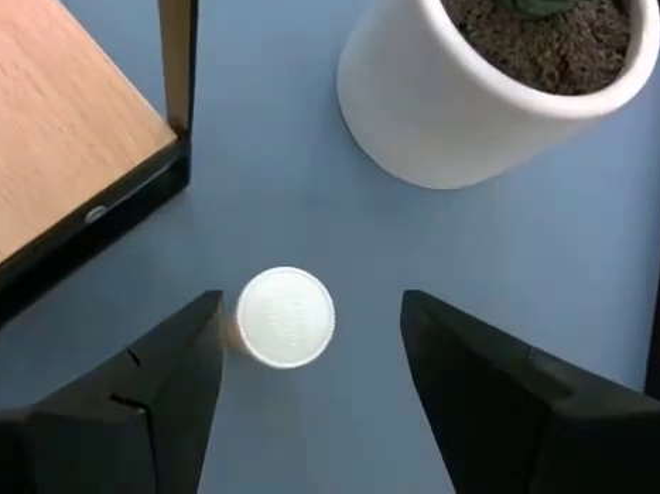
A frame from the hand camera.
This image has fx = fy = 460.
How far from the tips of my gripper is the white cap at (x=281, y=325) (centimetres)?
Roughly 1.4 cm
